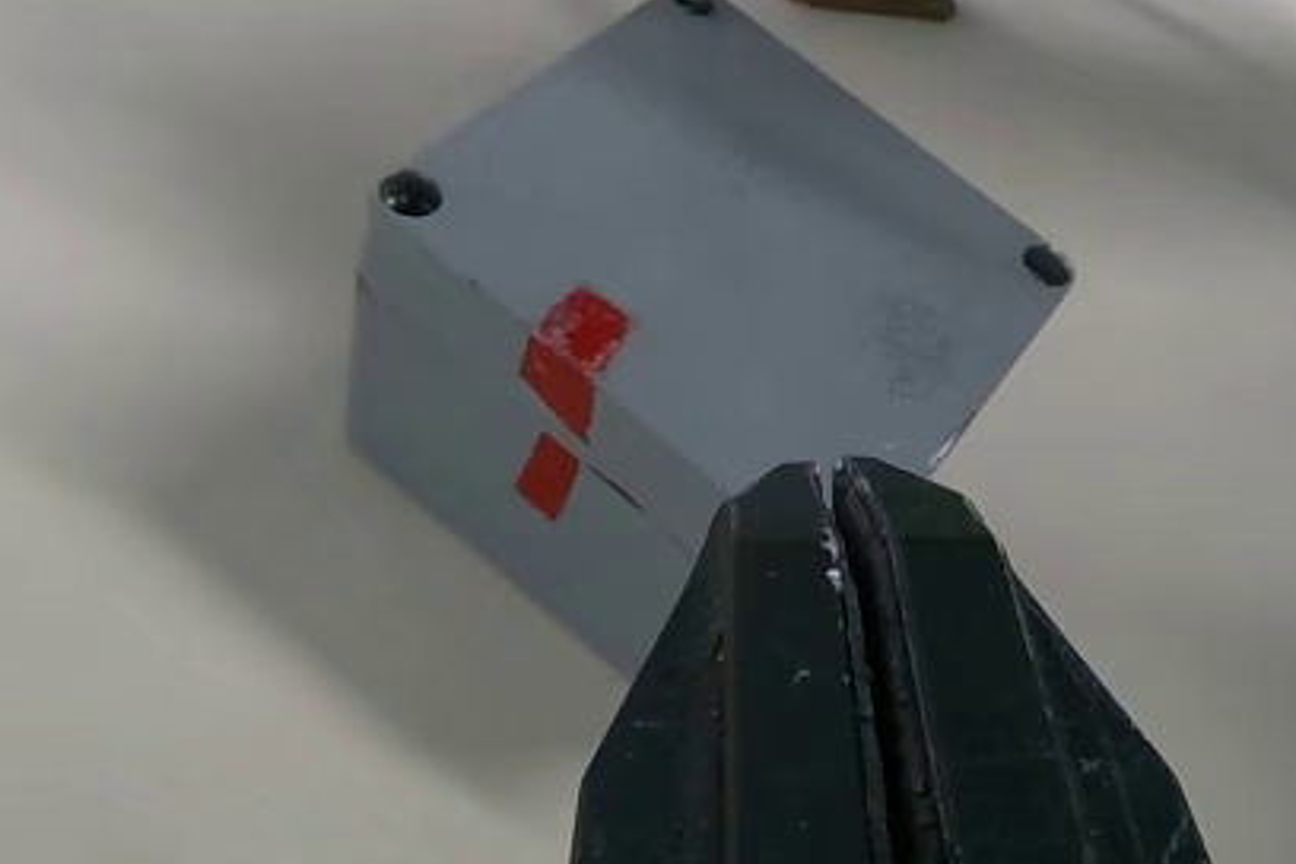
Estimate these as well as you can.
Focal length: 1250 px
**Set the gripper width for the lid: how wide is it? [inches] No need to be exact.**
3

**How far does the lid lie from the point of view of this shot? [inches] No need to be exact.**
7

